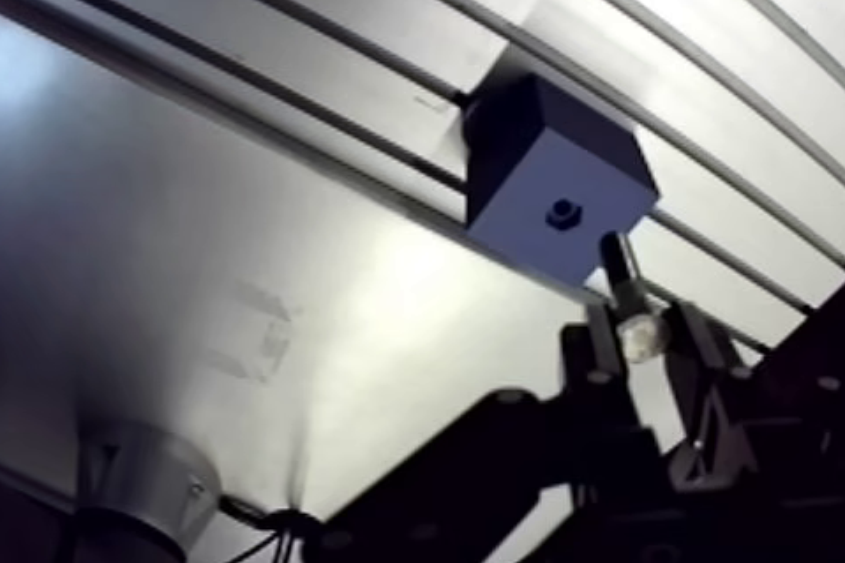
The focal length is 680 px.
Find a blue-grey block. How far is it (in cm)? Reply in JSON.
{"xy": [560, 175], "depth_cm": 33.7}
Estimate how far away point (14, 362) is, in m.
0.48
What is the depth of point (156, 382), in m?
0.50
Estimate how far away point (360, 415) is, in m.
0.53
